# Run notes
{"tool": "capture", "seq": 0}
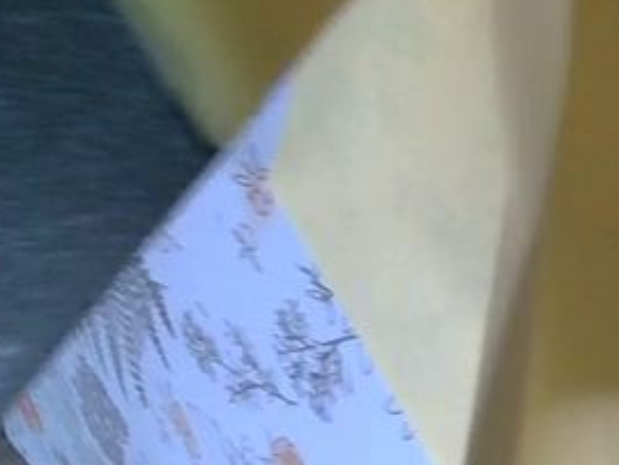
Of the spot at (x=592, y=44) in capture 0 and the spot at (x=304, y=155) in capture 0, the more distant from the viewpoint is the spot at (x=304, y=155) in capture 0.
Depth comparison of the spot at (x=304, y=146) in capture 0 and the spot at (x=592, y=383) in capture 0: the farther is the spot at (x=304, y=146) in capture 0.
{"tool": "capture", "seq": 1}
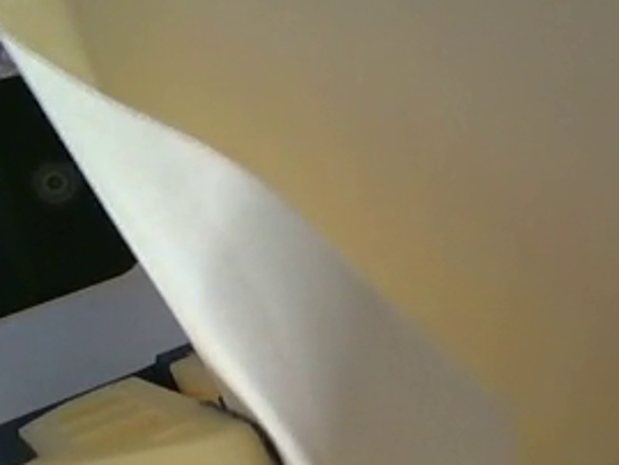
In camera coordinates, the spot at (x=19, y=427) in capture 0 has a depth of 62.8 cm.
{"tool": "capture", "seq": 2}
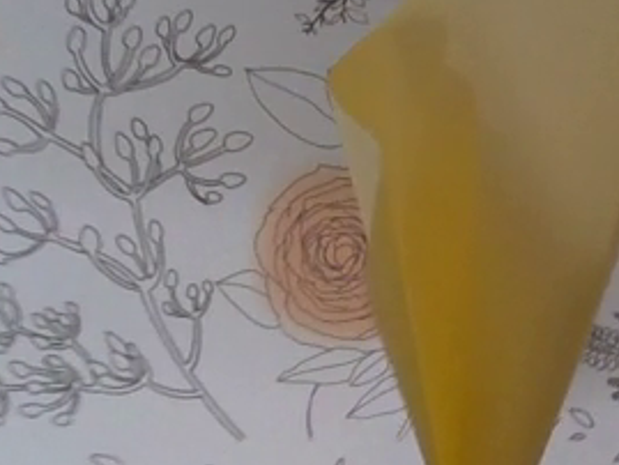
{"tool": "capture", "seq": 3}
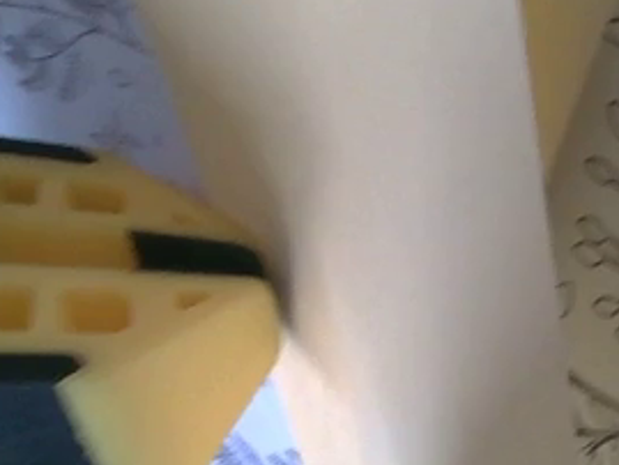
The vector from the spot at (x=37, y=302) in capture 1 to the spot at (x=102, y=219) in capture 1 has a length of 2.0 cm.
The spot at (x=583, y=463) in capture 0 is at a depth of 10.8 cm.
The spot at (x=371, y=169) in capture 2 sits 18.7 cm from the camera.
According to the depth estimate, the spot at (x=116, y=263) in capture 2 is 20.1 cm from the camera.
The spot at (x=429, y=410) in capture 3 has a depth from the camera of 13.0 cm.
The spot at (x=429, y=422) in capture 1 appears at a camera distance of 8.0 cm.
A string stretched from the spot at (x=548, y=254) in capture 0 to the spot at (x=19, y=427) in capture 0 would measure 58.3 cm.
